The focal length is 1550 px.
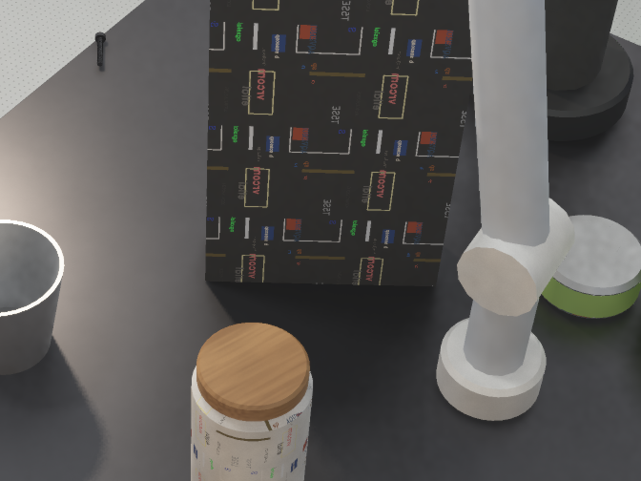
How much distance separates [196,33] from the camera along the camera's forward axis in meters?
1.396

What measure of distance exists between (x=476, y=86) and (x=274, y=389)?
0.729ft

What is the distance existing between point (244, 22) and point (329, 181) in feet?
0.511

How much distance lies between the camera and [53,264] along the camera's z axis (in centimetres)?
110.4

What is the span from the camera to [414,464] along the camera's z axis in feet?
3.553

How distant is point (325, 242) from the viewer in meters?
1.161

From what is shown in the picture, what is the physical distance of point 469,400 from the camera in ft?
3.607

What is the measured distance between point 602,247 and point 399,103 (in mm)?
231

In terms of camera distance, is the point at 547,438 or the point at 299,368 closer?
the point at 299,368

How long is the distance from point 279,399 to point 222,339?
58 mm

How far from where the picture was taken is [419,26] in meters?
1.016

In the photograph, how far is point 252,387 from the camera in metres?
0.947

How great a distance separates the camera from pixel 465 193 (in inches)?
50.23

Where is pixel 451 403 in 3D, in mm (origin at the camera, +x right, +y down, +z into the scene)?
(94, 117, 1115)

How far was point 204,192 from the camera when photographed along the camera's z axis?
125.7 centimetres

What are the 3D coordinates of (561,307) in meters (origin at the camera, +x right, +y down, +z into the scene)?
(0.184, 0.051, 1.185)

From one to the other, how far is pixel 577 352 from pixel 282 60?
0.326m

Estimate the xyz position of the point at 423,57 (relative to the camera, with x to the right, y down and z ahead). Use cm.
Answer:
(6.8, -12.2, 103.5)

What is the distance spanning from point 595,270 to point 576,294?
2.5 centimetres
